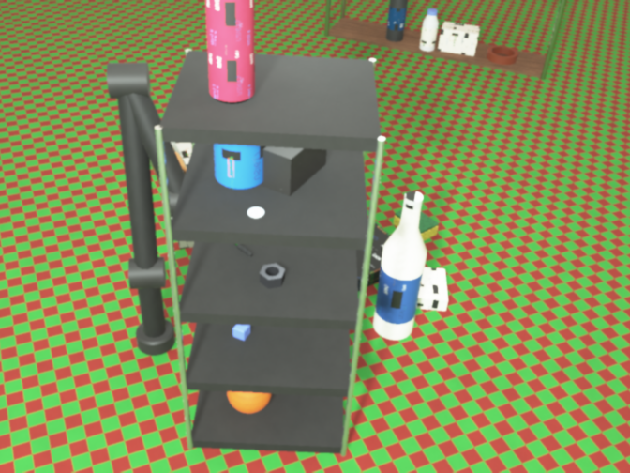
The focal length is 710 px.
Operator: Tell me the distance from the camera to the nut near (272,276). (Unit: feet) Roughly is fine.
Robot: ~3 feet
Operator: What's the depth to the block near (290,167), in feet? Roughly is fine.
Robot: ~3 feet
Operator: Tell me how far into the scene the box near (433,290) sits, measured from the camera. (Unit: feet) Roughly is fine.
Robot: ~5 feet
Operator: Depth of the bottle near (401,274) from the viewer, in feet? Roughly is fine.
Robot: ~4 feet
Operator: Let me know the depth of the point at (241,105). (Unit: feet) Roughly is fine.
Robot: ~3 feet
